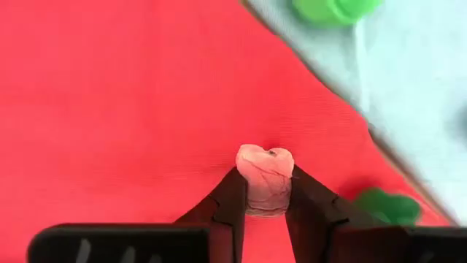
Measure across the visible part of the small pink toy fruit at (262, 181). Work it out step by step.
True size ≈ 2.6 cm
Edge pixels: (258, 216), (266, 150)
Size in pixels = √((266 - 258)² + (216 - 150)²) = 66 px
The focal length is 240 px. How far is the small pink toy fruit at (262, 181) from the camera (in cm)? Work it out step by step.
Distance = focal length × true size / size in pixels = 240 × 2.6 / 66 = 9.5 cm
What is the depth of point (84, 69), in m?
0.118
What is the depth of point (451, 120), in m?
0.131
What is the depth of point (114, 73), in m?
0.119
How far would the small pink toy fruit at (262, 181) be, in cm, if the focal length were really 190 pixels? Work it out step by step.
Distance = focal length × true size / size in pixels = 190 × 2.6 / 66 = 7.5 cm
